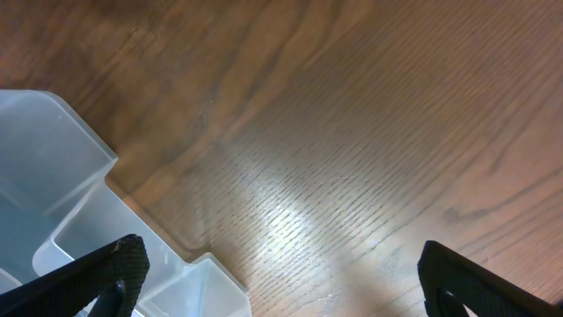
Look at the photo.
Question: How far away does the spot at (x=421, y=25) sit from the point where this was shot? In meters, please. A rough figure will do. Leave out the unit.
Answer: 0.20

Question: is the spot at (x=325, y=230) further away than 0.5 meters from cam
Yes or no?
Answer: no

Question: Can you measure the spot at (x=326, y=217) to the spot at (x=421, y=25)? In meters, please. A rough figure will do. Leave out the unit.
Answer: 0.16

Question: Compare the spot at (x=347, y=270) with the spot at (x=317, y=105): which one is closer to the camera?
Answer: spot at (x=317, y=105)

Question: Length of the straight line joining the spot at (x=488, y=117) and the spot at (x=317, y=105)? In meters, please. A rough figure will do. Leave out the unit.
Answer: 0.14

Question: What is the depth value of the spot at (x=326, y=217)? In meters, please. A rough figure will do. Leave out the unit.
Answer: 0.24

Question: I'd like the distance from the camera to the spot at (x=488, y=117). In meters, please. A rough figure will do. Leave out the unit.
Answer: 0.23

